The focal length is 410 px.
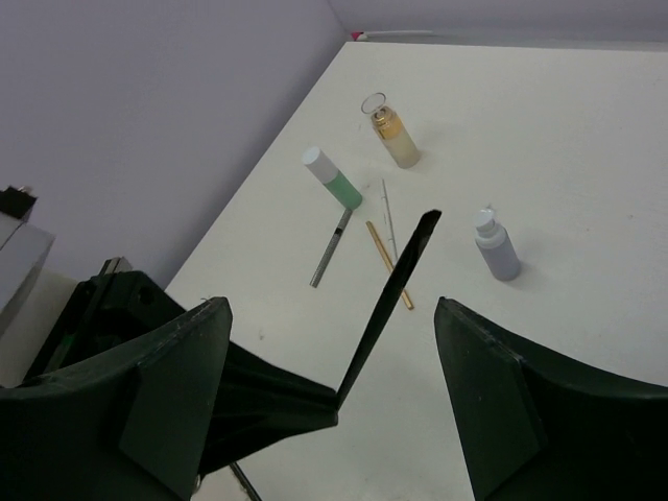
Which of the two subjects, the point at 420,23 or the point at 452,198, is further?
the point at 420,23

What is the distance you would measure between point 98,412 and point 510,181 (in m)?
0.514

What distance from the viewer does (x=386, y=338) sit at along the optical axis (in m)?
0.489

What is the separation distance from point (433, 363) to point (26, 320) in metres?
0.382

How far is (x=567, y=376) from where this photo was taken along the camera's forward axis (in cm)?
7.6

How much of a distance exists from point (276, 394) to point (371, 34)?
815mm

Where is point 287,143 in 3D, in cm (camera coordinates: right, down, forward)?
(-8.3, -20.3, 79.2)

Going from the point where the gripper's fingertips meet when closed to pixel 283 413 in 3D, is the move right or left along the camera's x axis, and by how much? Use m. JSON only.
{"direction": "left", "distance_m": 0.022}

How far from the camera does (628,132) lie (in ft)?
1.473

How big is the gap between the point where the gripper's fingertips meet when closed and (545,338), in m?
0.333

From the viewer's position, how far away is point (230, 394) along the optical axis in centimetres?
18.4

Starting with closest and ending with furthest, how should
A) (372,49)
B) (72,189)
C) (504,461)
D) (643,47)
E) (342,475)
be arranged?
(504,461) → (342,475) → (643,47) → (72,189) → (372,49)

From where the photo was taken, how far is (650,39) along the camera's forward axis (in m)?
0.499

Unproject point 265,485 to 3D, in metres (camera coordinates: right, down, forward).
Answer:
(-0.077, 0.281, 0.484)

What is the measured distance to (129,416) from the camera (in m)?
0.078

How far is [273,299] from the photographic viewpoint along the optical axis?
0.620 m

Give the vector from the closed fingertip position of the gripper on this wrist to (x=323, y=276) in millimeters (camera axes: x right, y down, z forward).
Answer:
(-11, 18, 439)

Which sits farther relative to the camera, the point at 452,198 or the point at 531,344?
the point at 452,198

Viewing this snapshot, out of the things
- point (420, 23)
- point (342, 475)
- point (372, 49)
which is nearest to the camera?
point (342, 475)

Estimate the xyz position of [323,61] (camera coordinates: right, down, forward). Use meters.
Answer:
(-0.016, -0.398, 0.868)

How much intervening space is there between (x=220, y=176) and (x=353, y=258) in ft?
1.250

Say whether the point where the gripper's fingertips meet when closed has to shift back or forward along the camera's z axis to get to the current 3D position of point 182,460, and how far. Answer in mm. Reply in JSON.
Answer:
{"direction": "back", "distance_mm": 45}

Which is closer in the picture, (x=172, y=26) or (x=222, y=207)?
(x=172, y=26)

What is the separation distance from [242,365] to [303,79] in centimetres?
77.6

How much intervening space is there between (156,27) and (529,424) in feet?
2.500

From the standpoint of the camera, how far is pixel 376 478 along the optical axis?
422 millimetres

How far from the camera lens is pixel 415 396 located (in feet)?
1.442
